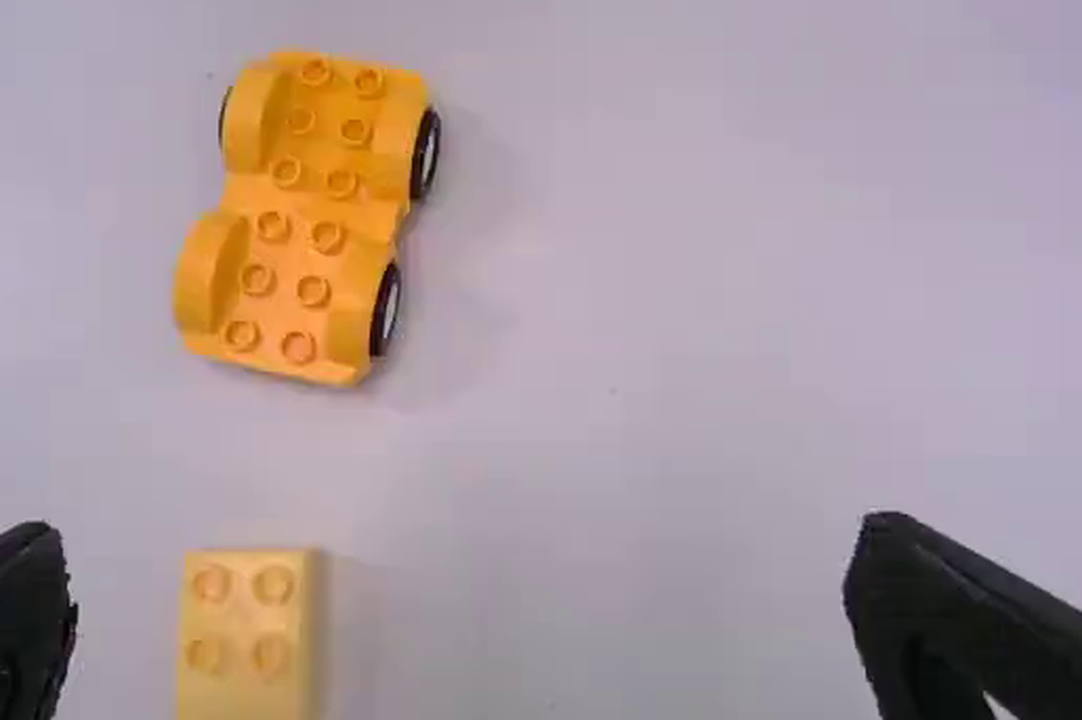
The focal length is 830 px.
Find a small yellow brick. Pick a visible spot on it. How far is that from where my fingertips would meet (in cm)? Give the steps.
Where the fingertips would meet: at (462, 565), depth ≈ 9.5 cm
Small yellow brick: at (251, 643), depth ≈ 20.4 cm
Forward = object depth - fingertip depth = 20.4 - 9.5 = 10.9 cm
Right of the fingertips ≈ -5.2 cm
Down from the fingertips ≈ 6.0 cm
Straight-line distance = √(forward² + right² + down²) = √(10.9² + (-5.2)² + 6.0²) = 13.5 cm
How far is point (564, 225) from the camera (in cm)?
25.1
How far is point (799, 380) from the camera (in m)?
0.237
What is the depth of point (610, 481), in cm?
23.1
